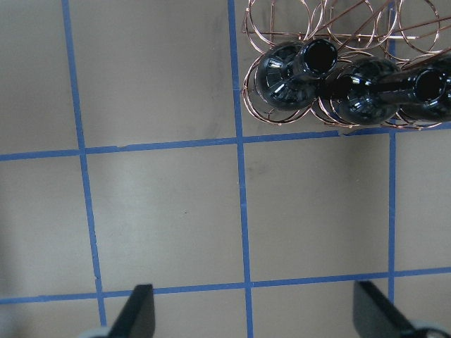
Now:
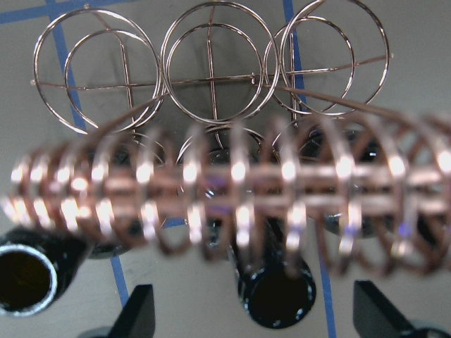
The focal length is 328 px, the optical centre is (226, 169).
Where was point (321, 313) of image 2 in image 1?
[387, 226]
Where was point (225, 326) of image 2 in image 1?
[312, 224]
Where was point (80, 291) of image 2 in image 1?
[213, 180]
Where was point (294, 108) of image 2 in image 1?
hidden
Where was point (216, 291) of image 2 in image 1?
[310, 195]
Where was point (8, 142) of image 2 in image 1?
[184, 65]
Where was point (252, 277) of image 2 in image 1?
[416, 78]
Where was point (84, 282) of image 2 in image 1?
[217, 174]
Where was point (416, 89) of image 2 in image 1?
out of view
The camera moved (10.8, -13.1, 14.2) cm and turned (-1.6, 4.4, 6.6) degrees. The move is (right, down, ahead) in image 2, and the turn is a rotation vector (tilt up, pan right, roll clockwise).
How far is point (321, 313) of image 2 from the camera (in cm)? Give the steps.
Same point in image 1: (387, 226)
Lens distortion: small
Without the rotation = (387, 226) rotated by (1.6, -4.4, -6.6) degrees = (361, 198)
Shift in y = 198 - 313 = -115 px
Pixels from centre = 198 - 169 = 29 px
Depth = (focal length * move down - pixels from centre * move ahead) / shift = (328 * (-13.1) - 29 * 14.2) / (-115) = (-4296.8 - 411.8) / (-115) = -4708.6 / (-115) = 40.9 cm
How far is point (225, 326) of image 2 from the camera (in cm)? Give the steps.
Same point in image 1: (312, 224)
Lens distortion: small
Without the rotation = (312, 224) rotated by (1.6, -4.4, -6.6) degrees = (290, 205)
Shift in y = 205 - 326 = -121 px
Pixels from centre = 205 - 169 = 36 px
Depth = (focal length * move down - pixels from centre * move ahead) / shift = (328 * (-13.1) - 36 * 14.2) / (-121) = (-4296.8 - 511.2) / (-121) = -4808 / (-121) = 39.7 cm
